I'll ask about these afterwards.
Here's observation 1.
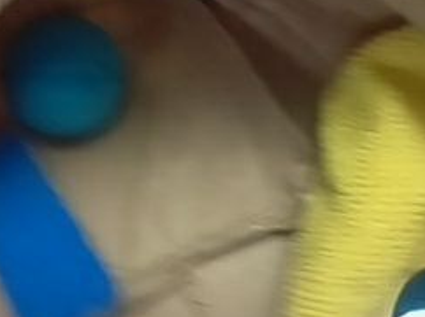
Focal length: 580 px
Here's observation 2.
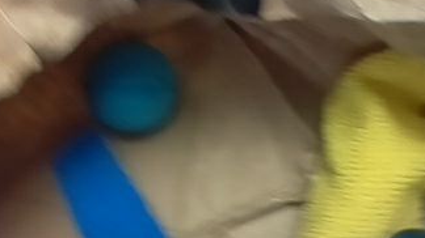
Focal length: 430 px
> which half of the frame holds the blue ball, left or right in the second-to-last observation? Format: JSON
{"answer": "left"}
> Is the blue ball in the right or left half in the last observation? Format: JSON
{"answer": "left"}
